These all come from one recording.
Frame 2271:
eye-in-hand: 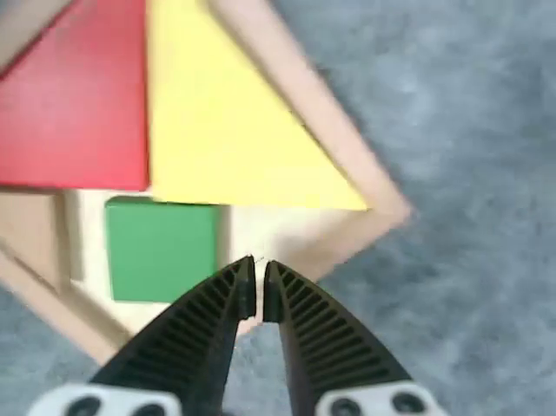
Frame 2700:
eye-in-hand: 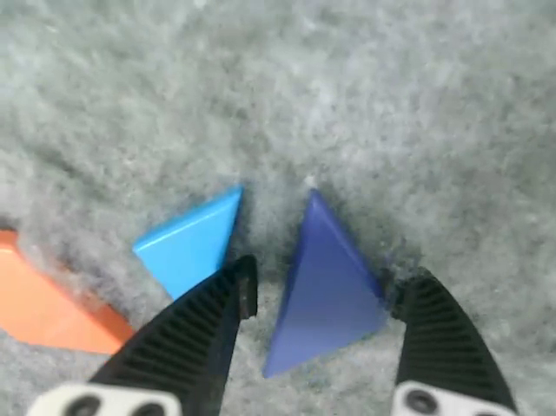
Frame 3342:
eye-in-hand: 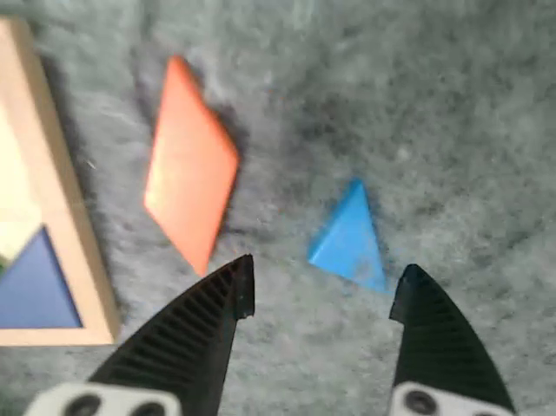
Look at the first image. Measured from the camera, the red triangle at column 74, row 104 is 0.11 m away.
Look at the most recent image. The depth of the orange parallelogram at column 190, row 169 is 0.12 m.
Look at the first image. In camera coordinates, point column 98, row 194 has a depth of 0.13 m.
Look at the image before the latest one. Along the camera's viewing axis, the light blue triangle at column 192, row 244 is 0.10 m out.
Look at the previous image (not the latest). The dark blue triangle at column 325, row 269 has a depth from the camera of 0.11 m.
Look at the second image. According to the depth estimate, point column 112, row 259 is 0.12 m from the camera.
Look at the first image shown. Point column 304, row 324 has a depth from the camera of 0.10 m.
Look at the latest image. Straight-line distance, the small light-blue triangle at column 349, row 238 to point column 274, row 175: 0.03 m.
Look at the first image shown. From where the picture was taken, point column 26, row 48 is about 0.11 m away.
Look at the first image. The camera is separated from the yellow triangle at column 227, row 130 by 0.12 m.
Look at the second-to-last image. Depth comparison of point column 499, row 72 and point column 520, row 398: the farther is point column 520, row 398.
